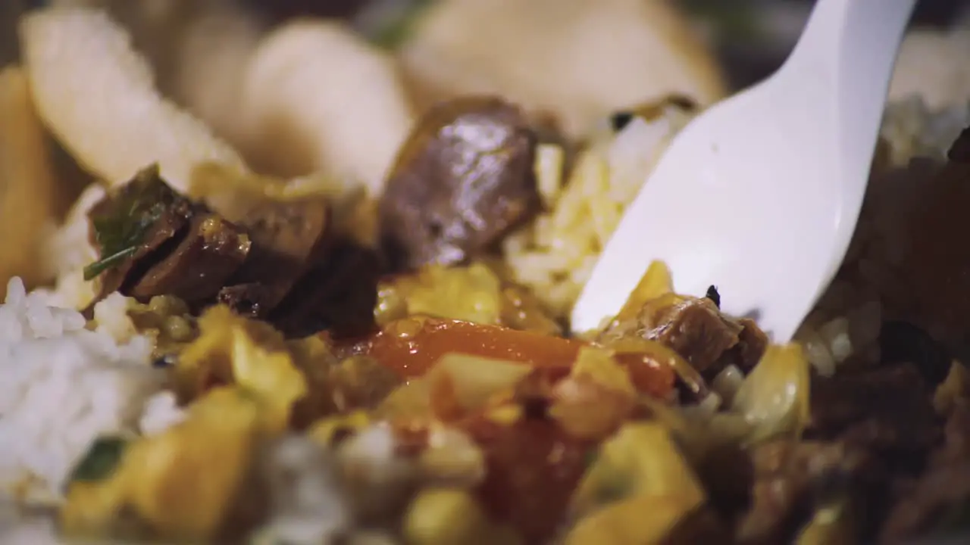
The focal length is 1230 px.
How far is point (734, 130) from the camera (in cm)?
20.1
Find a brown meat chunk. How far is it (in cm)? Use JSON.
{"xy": [459, 182], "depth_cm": 22.2}
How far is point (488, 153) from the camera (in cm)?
22.2
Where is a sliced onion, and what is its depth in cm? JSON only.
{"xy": [776, 393], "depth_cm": 16.3}
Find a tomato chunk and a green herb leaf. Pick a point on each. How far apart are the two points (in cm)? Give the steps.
Tomato chunk: at (494, 342), depth ~ 18.1 cm
Green herb leaf: at (128, 219), depth ~ 19.2 cm
Difference in the image plane ~ 6.0 cm
Depth difference = 19.2 - 18.1 = 1.1 cm
Distance = sqrt(difference in the image plane**2 + depth difference**2) = sqrt(6.0**2 + 1.1**2) = 6.1 cm
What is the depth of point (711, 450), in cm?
15.5
